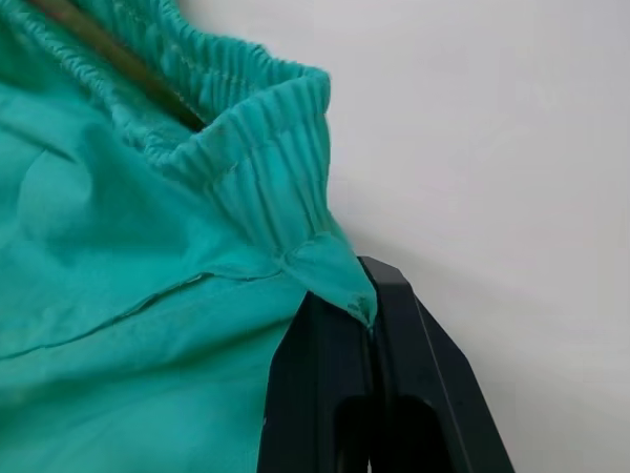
If you stretched a string from the spot at (48, 262) straight to the spot at (328, 248), how long would it be? Use a full sentence.
The 3D distance between the spot at (48, 262) and the spot at (328, 248) comes to 0.085 metres.
What distance is there between the spot at (195, 94) and the spot at (257, 190)? Use a full sentence.
The Euclidean distance from the spot at (195, 94) to the spot at (257, 190) measures 0.041 metres.
Please tell me the depth of the spot at (216, 52) as seen from the camera. Use a full sentence.
The z-distance from the camera to the spot at (216, 52) is 0.084 metres.
Find the distance between the spot at (328, 248) and the camera. Use a full sentence.
The range from the camera to the spot at (328, 248) is 0.070 metres.
need distance the spot at (216, 52) to the spot at (269, 141)
Use a full sentence.
The distance from the spot at (216, 52) to the spot at (269, 141) is 0.031 metres.
Is it the case that the spot at (269, 141) lies farther from the camera than the spot at (48, 262)?
No.
Does the spot at (195, 94) or the spot at (405, 388) sit farther from the camera? Use a full sentence.
Of the pair the spot at (195, 94) and the spot at (405, 388), the one farther out is the spot at (195, 94).
